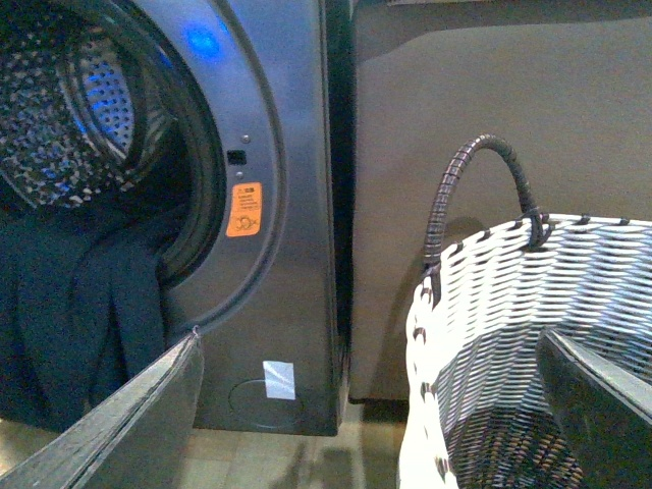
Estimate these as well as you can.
> By how much should the gripper move forward to bring its tips level with the woven basket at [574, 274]? (Unit: cm)
About 20.7 centimeters
> Where is the woven basket left-right relative to the gripper fingers, and how far? (Unit: cm)
19.9 centimeters to the right
